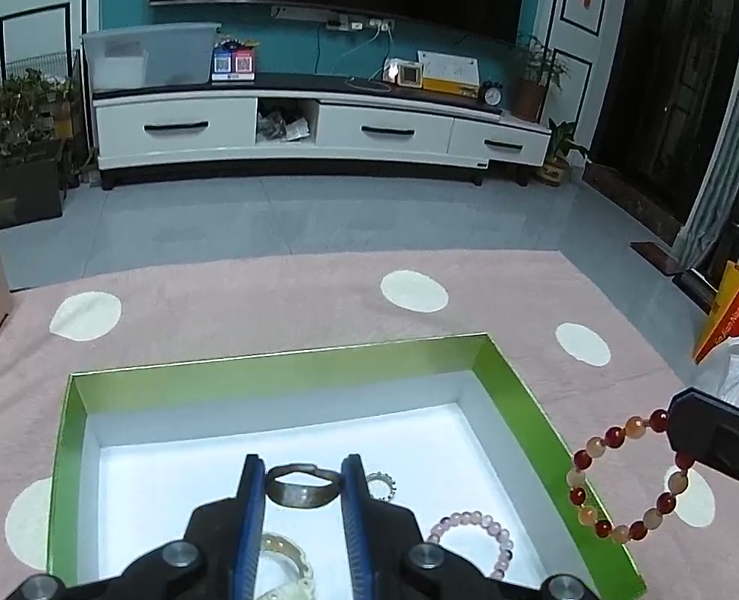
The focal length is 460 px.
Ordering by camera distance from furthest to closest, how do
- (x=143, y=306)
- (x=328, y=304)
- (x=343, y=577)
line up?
1. (x=328, y=304)
2. (x=143, y=306)
3. (x=343, y=577)

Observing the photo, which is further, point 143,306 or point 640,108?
point 640,108

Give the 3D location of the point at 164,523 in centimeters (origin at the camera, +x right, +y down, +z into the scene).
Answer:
(-11.9, 13.2, 23.0)

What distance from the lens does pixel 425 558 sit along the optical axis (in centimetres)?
7.6

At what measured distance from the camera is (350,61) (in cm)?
189.1

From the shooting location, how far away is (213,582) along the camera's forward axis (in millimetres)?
67

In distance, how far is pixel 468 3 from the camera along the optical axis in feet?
5.952

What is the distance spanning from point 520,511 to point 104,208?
1.620 metres

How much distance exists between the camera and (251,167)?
1756 mm

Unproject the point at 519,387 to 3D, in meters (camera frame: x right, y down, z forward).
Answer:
(0.098, 0.054, 0.285)

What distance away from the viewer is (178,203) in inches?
59.53

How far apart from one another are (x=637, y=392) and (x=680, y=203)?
2.580 meters

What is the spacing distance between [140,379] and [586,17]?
9.295ft

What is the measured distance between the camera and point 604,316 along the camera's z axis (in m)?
0.528

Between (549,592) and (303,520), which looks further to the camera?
(303,520)

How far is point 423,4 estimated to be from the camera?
1.766 metres

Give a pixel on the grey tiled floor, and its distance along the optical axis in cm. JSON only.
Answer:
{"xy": [300, 220], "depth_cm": 154.1}

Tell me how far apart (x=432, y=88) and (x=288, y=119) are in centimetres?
73.4

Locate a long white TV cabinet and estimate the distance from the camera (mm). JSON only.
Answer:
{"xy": [300, 128], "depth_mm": 1763}
